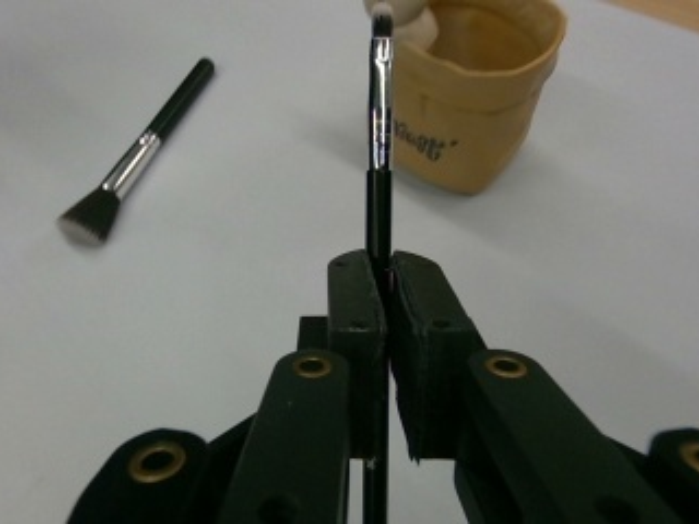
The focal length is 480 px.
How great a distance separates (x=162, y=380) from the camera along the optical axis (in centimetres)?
20.9

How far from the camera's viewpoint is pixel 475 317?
216 mm

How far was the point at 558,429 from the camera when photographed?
58 millimetres

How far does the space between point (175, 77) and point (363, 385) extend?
305 mm

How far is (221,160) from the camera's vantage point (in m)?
0.274

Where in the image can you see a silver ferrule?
[378, 121]

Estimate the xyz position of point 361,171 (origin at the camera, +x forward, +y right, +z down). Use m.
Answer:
(0.264, 0.007, -0.050)

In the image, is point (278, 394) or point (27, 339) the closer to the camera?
point (278, 394)

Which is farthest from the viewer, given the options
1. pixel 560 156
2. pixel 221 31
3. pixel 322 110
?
pixel 221 31

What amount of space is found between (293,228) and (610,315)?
0.507 ft

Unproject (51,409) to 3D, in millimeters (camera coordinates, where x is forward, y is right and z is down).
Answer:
(205, -132, 65)

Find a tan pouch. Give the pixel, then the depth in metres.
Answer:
(470, 92), 0.194 metres

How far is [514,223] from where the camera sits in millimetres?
240

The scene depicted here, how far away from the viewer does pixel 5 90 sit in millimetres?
320

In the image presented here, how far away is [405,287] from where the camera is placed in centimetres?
8.7

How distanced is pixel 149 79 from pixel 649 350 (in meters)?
0.328

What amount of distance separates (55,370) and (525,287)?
8.69 inches

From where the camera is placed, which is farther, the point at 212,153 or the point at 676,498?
the point at 212,153

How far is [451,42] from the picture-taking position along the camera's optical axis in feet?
0.776
